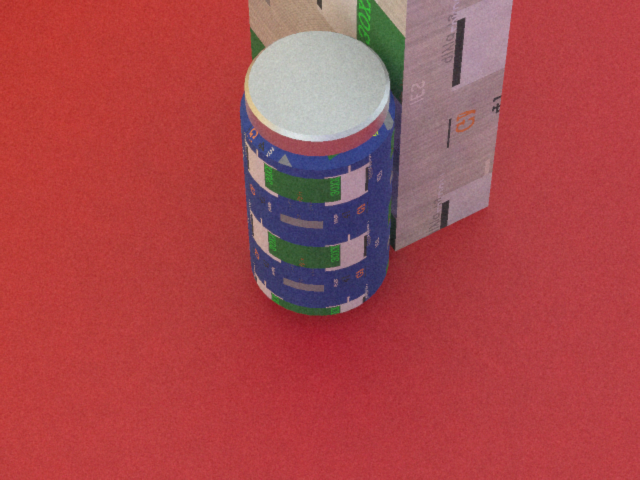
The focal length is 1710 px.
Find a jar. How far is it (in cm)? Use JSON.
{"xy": [318, 171], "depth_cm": 80.9}
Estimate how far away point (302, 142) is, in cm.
79.7
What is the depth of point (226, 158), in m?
0.981
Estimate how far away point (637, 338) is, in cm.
90.8
